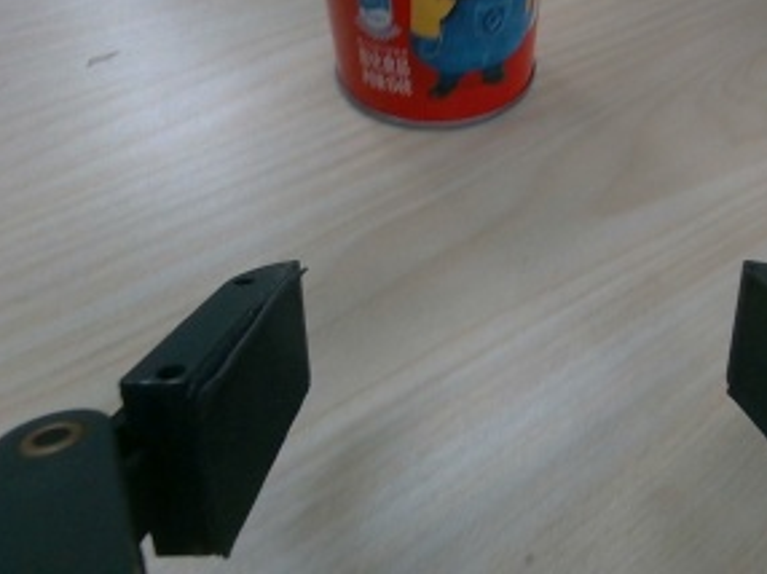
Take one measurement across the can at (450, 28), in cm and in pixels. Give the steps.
Real size ≈ 6.1 cm
Endpoints: (331, 28), (535, 28)
Size in pixels = 535 - 331 = 204 px
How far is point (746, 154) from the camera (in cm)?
18.1
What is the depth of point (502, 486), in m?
0.12
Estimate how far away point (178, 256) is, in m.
0.15
